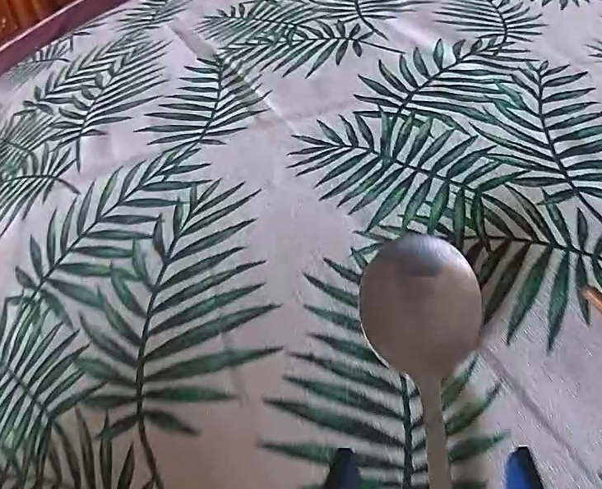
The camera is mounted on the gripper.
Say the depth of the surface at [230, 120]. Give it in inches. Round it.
11 in.

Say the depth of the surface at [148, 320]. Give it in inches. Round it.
8 in.

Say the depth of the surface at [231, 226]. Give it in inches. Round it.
9 in.

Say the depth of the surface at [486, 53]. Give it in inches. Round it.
11 in.

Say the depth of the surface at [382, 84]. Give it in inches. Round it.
11 in.

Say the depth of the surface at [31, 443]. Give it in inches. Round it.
7 in.

